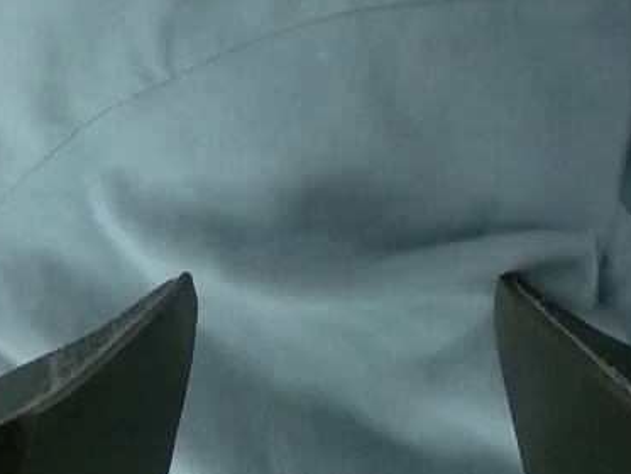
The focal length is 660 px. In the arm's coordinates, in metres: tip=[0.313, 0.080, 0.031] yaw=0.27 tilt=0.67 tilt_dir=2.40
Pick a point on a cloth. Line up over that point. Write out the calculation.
Cloth: pixel (342, 58)
Going straight down, the gripper lands at: (360, 277)
Error right in the picture ~ -0.006 m
Error up in the picture ~ 0.050 m
Picture right, in the arm's axes = (cos(yaw), sin(yaw)) = (cos(0.27), sin(0.27)) = (0.964, 0.267)
Picture up, in the arm's axes = (-sin(yaw), cos(yaw)) = (-0.267, 0.964)
Move = error right * picture right + error up * picture up = -0.006 * (0.964, 0.267) + 0.050 * (-0.267, 0.964) = (-0.019, 0.047) m
Target = tip + move = (0.313, 0.080) + (-0.019, 0.047) = (0.294, 0.127) m
Distance to move = sqrt((-0.019)**2 + 0.047**2) = 0.051 m
Lined up to begin with (within 0.02 m)? 0.051 >= 0.02, so no
